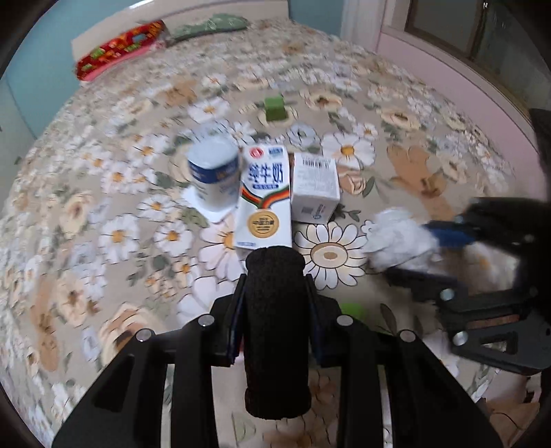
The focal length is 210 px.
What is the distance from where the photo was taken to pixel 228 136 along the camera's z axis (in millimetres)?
284

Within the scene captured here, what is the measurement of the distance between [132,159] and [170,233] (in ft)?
0.566

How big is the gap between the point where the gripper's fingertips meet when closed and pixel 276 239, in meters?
0.051

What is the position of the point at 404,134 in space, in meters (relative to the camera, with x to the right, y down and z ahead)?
(0.224, -0.168, 0.296)

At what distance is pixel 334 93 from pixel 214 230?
14.35 inches

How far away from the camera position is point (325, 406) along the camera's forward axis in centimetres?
12.7

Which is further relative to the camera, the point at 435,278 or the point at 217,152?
the point at 217,152

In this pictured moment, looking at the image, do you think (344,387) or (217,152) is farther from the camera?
(217,152)

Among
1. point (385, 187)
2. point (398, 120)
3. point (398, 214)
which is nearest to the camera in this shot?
point (398, 214)

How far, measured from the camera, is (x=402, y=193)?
9.07 inches

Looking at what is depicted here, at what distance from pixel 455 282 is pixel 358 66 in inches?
27.17

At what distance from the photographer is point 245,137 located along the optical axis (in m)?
0.282

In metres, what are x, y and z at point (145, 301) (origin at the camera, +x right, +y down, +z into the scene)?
(-0.131, 0.072, 0.170)

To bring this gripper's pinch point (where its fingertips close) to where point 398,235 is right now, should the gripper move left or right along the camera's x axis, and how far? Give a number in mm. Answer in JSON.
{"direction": "right", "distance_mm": 74}

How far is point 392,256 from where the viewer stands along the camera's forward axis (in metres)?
0.116

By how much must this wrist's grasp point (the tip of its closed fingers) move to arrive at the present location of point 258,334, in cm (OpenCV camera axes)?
(-0.8, 1.0, -4.8)

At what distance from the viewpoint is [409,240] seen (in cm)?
11.0

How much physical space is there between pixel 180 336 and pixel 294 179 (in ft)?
0.511

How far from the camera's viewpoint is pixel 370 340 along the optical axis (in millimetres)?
64

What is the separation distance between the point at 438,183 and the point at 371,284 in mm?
201

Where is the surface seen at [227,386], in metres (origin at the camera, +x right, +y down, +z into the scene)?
(-0.041, 0.129, 0.134)

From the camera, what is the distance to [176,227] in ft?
0.680

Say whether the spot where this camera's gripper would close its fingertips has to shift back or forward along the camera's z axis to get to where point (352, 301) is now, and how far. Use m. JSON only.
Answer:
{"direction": "forward", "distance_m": 0.042}

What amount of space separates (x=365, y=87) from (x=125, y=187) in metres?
0.537

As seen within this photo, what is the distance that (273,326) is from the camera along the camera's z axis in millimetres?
84

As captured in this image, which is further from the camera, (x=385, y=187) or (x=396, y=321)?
(x=385, y=187)

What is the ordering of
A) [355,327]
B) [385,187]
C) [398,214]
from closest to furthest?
1. [355,327]
2. [398,214]
3. [385,187]
